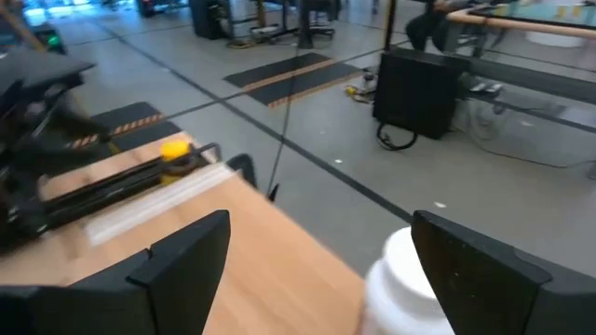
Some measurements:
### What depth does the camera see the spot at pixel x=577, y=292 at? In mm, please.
From the lens, the spot at pixel x=577, y=292 is about 54 mm away.

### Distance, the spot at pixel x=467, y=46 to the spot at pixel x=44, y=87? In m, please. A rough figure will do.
Taking depth into account, the spot at pixel x=467, y=46 and the spot at pixel x=44, y=87 are 2.81 m apart.

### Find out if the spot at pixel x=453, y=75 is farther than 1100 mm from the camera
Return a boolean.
true

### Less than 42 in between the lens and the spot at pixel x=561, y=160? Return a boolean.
false

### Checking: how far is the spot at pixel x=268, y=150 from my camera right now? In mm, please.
From where the picture was taken, the spot at pixel x=268, y=150 is about 2378 mm away.

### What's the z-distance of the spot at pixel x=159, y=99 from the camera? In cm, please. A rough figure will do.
The spot at pixel x=159, y=99 lies at roughly 315 cm from the camera.

